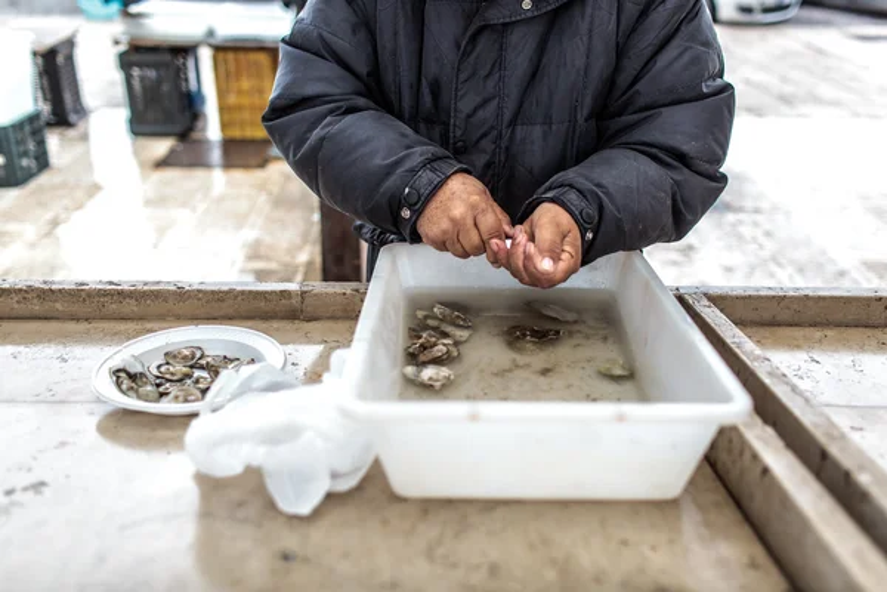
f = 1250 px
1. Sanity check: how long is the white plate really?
Taking its longest dimension, the white plate measures about 0.7 feet.
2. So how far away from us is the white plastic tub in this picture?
The camera is separated from the white plastic tub by 3.9 feet.
